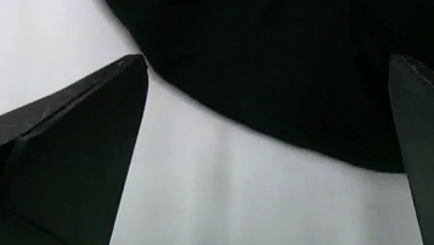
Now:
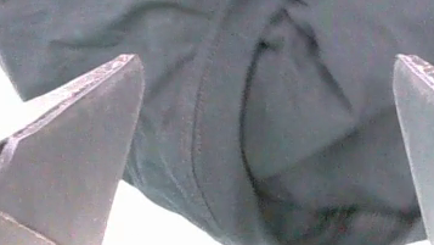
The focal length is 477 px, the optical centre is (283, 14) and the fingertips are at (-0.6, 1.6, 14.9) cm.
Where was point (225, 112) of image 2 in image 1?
[334, 32]
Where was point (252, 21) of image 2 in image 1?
out of view
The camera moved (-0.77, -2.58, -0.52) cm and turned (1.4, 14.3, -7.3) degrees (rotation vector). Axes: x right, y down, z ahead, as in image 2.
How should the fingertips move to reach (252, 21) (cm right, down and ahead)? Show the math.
Match in image 1: out of view, so can't triangulate
Estimated depth ~ 20.2 cm
Right of the camera = (x - centre x) * depth / focal length = (252 - 283) * 20.2 / 477 = -1.3 cm
Down from the camera = (y - centre y) * depth / focal length = (21 - 14) * 20.2 / 477 = 0.3 cm
From the fingertips = (right, down, depth) - fingertips = (-1.3, 0.3, 20.2) - (-0.6, 1.6, 14.9) = (-0.7, -1.3, 5.3) cm
Between the fingers? no
